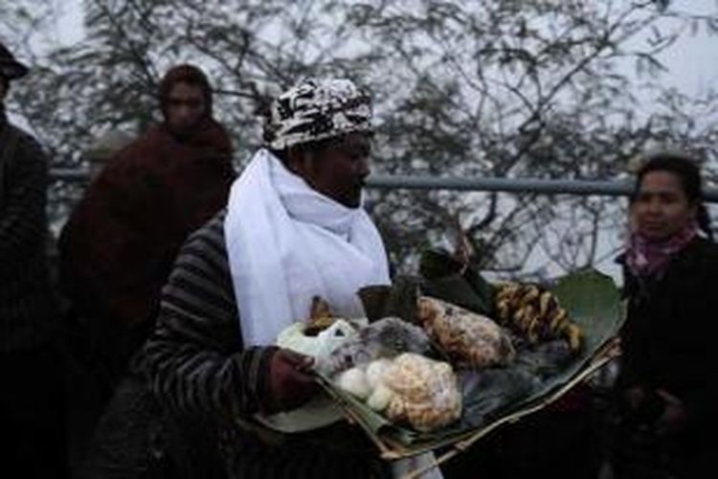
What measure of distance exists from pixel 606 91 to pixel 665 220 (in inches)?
47.8

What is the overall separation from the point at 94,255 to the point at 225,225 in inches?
74.9

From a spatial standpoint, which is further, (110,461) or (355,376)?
(110,461)

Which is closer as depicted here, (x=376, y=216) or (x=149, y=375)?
(x=149, y=375)

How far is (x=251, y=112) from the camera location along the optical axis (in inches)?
220

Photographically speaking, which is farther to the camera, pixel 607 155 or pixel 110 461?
pixel 607 155

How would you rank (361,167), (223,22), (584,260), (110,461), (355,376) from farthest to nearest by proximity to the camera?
(223,22) > (584,260) > (110,461) > (361,167) > (355,376)

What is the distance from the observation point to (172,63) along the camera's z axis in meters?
5.67

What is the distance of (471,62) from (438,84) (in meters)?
0.15

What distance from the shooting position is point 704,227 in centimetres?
437

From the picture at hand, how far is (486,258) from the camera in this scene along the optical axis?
16.3 ft

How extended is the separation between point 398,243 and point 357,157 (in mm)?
2135

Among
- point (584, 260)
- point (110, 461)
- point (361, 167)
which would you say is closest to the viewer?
point (361, 167)

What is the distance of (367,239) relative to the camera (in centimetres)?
300

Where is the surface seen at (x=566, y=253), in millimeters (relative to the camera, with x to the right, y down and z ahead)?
(690, 46, 4832)

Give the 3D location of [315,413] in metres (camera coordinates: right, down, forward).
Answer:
(-0.08, 0.31, 2.57)

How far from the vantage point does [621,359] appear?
4.15 metres

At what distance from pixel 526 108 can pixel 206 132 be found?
126 cm

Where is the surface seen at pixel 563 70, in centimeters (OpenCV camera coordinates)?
(76, -63, 538)

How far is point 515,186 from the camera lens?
15.6ft

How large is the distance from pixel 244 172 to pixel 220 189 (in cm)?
170

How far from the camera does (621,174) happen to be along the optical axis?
511cm

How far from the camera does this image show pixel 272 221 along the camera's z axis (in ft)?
9.29
